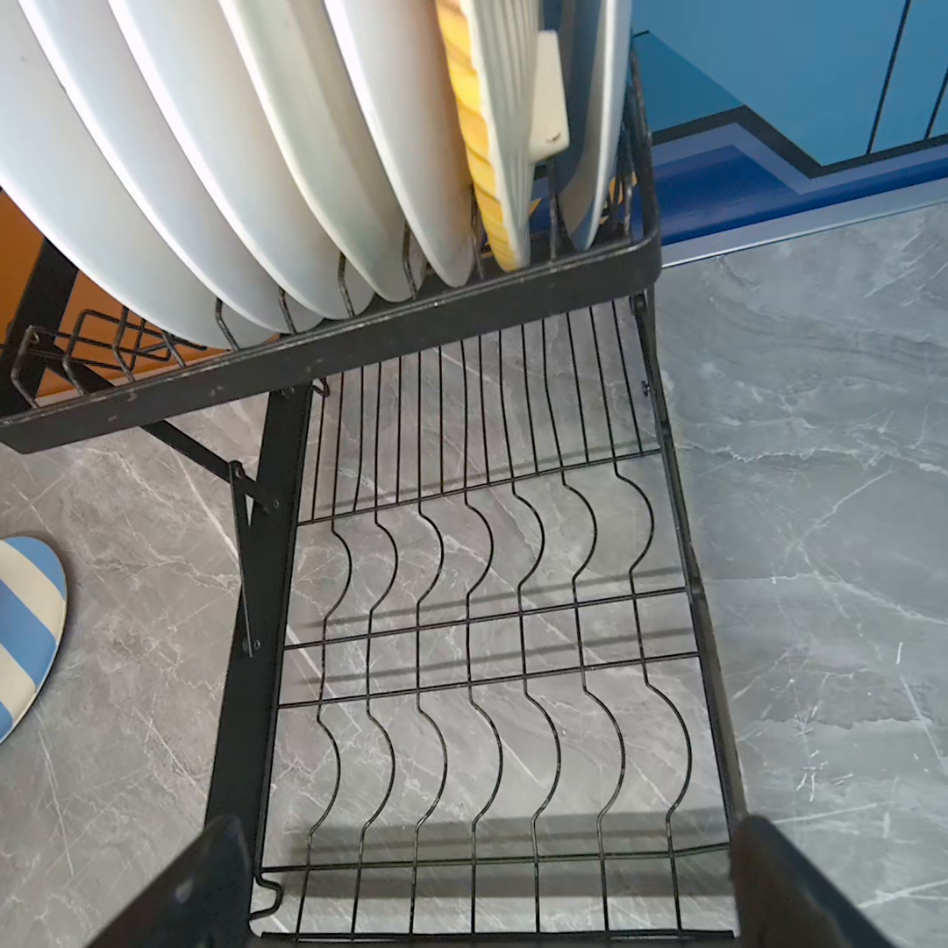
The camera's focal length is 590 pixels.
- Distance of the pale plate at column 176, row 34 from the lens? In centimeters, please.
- 13.1 cm
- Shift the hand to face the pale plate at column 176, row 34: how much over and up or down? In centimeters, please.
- Left: 7.1 cm / up: 11.8 cm
